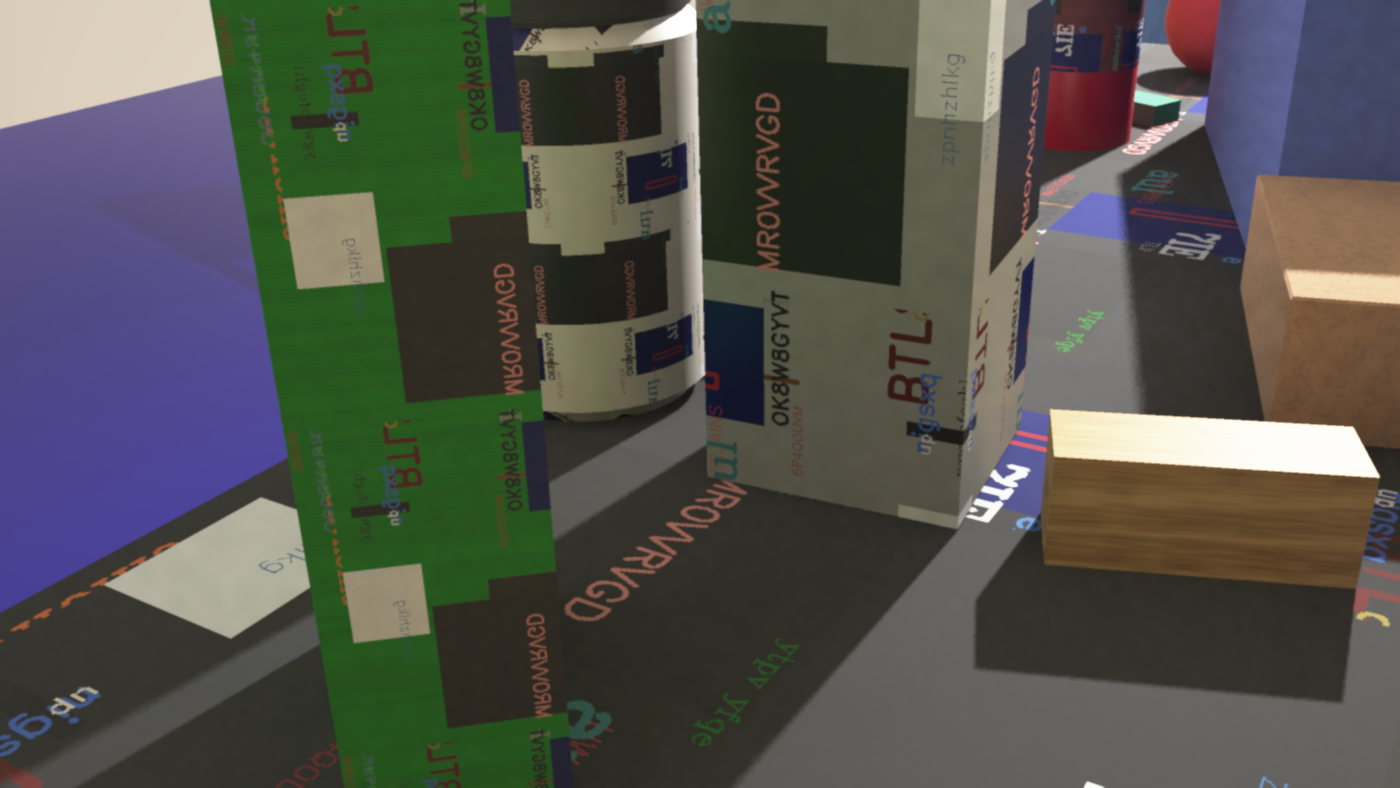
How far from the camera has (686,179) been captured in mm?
408

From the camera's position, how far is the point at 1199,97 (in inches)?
31.51

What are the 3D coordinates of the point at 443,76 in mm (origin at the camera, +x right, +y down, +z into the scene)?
(-37, -46, 199)

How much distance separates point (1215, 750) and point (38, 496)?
2.293 m

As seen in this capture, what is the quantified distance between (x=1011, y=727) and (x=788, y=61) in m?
0.163

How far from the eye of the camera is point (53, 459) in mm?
2358

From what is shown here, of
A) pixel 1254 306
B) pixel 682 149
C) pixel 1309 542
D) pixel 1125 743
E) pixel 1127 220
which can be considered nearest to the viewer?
pixel 1125 743

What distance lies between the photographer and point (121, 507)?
219.7 cm

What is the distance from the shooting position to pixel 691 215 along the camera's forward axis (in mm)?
414

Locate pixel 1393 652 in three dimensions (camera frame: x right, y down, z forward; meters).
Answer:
(0.157, 0.059, 0.309)

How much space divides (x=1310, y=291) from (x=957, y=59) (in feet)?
0.483

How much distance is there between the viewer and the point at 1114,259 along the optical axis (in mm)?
551

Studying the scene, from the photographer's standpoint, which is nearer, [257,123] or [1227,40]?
[257,123]

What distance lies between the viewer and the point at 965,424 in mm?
350

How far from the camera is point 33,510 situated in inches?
86.44

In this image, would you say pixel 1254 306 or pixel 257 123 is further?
pixel 1254 306

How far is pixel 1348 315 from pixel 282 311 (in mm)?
303

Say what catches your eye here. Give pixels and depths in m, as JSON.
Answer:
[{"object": "block", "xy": [1207, 497], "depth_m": 0.330}]
